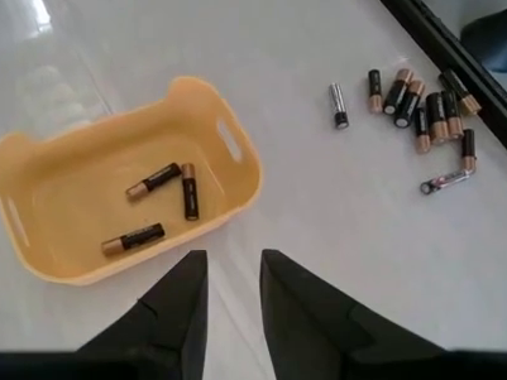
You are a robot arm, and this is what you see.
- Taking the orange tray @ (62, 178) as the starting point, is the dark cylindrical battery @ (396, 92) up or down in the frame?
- Up.
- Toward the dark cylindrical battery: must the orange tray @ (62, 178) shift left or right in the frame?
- Right.
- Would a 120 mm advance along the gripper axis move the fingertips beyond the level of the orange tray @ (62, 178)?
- No.
